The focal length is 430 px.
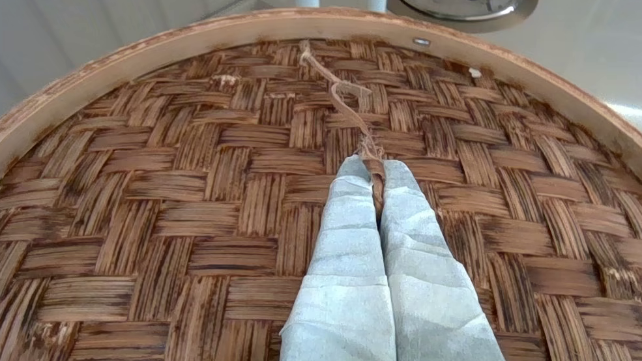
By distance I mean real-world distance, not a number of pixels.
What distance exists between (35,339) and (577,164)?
0.200m

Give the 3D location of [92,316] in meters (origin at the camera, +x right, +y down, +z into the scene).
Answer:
(-0.066, 0.039, 0.124)

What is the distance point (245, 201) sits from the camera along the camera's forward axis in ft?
0.504

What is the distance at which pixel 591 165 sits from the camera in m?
0.170

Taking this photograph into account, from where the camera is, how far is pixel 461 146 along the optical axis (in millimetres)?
177

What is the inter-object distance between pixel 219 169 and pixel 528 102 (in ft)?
0.466

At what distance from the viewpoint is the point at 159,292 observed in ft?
0.423

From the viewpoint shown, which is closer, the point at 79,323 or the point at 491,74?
the point at 79,323

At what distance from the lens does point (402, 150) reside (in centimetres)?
17.4

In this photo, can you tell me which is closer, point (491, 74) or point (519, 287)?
point (519, 287)

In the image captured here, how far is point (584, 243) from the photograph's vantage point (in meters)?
0.149

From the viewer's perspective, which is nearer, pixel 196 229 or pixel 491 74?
pixel 196 229

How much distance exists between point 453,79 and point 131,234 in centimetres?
15.8

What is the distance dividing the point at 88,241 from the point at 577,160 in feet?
0.616

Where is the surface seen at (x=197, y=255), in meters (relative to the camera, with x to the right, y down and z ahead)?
(-0.040, 0.024, 0.138)

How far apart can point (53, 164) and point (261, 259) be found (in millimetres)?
89

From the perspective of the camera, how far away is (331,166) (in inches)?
6.44

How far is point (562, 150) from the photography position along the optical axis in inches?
6.90

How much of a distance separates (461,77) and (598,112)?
0.062 m

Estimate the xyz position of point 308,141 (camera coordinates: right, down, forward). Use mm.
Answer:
(-5, -16, 174)

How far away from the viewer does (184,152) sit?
0.549 ft
